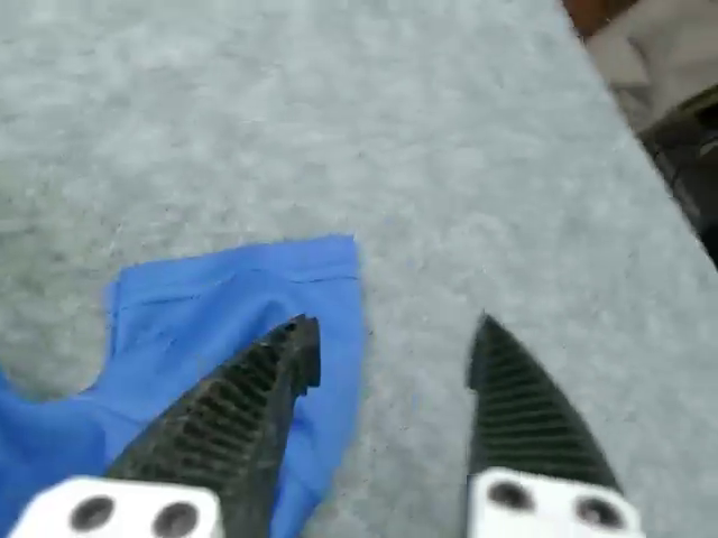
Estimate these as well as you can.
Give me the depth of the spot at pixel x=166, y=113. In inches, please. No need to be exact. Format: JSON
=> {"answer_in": 8}
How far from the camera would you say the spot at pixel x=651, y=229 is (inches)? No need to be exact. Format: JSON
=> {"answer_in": 11}
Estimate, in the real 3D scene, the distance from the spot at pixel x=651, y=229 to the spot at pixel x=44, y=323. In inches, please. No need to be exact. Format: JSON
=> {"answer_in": 11}
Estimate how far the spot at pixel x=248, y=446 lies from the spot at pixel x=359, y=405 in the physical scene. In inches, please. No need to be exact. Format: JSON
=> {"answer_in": 5}
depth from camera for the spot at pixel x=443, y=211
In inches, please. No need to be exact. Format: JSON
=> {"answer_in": 10}
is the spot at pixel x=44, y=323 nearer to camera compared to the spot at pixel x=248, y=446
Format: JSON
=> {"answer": false}
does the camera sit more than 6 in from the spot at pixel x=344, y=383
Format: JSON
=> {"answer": true}
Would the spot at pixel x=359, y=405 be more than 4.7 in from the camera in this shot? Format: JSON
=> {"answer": true}
